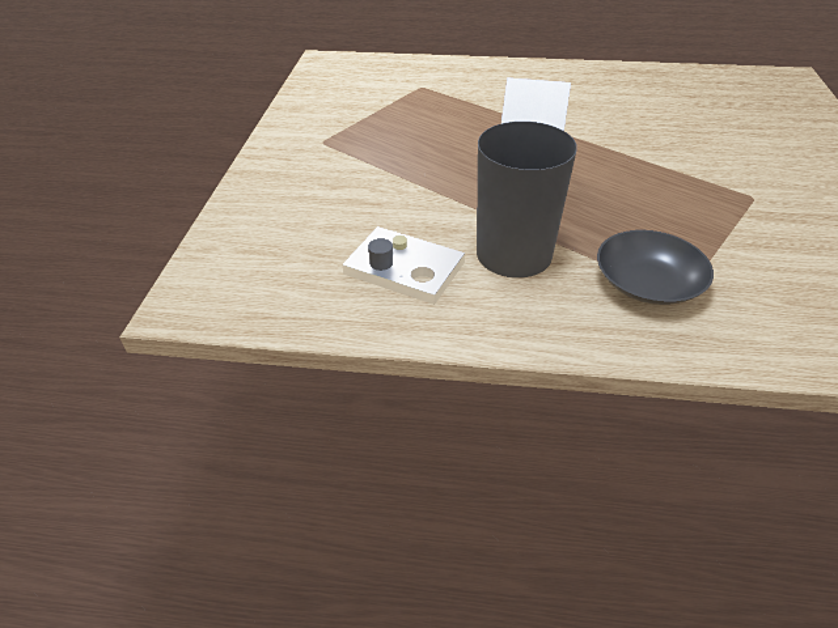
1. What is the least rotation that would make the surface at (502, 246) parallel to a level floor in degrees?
87°
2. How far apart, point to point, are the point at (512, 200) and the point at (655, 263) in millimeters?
221 mm
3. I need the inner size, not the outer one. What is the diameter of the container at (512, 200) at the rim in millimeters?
108 mm
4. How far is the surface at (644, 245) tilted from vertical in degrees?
45°
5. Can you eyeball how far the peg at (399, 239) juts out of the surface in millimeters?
9 mm
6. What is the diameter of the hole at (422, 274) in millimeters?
30 mm
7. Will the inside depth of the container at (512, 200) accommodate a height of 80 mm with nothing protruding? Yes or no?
yes
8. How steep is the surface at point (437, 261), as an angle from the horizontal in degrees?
0°
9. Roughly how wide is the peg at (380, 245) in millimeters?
30 mm
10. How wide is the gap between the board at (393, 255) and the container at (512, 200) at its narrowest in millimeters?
18 mm
